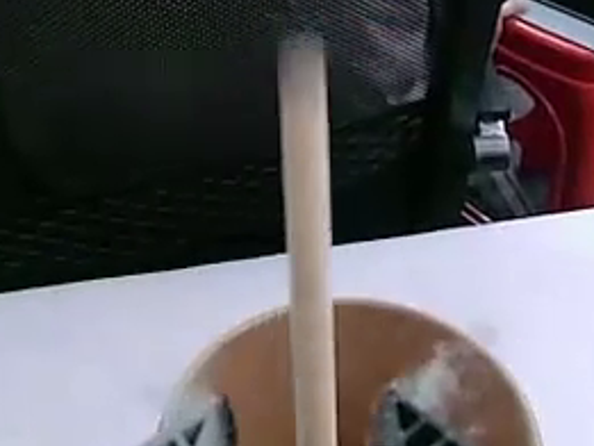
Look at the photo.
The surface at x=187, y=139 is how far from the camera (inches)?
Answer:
29.1 in
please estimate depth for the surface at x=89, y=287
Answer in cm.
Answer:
52.0 cm
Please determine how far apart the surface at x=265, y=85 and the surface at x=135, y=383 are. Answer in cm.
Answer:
30.0 cm
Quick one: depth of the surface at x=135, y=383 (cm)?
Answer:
46.6 cm
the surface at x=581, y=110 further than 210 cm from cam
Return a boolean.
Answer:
false
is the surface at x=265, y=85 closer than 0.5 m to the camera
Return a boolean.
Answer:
false
